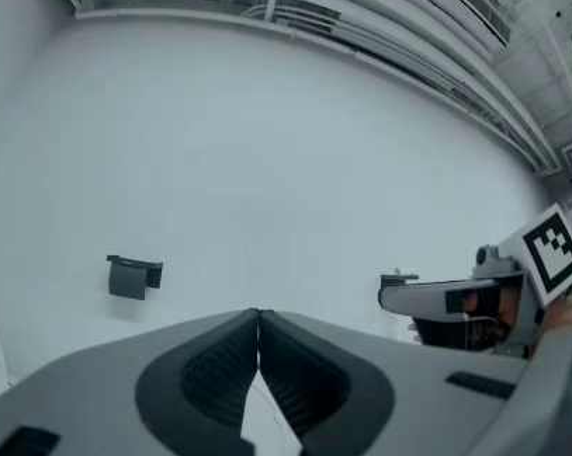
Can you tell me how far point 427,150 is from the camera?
1.33 meters

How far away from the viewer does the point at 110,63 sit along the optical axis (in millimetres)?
693

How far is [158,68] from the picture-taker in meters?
0.79

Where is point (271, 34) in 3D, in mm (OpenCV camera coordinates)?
(-49, -1262, 1065)

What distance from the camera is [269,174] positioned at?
0.89m

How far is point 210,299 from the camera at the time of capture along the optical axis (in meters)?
0.74

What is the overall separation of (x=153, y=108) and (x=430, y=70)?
201.1 centimetres

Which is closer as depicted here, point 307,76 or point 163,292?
point 163,292

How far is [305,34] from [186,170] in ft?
3.81

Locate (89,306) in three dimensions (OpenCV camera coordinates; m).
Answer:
(-0.713, 0.316, 0.572)

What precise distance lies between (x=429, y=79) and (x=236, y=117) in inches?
67.18

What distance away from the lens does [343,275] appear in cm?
93.9

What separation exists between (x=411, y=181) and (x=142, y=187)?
1.41 meters

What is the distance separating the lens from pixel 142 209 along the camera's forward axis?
0.69 meters

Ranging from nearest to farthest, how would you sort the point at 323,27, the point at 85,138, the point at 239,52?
the point at 85,138 → the point at 239,52 → the point at 323,27

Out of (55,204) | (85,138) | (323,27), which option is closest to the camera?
(55,204)

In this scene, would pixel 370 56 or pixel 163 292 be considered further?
pixel 370 56

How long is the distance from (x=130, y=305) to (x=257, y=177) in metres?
0.71

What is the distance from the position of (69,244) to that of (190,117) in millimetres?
748

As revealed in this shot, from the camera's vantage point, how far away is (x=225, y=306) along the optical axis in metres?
0.75

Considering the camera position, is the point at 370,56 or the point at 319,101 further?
the point at 370,56

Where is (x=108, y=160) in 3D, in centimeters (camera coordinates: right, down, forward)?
(-72.2, -27.0, 66.2)

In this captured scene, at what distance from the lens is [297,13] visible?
3.166ft
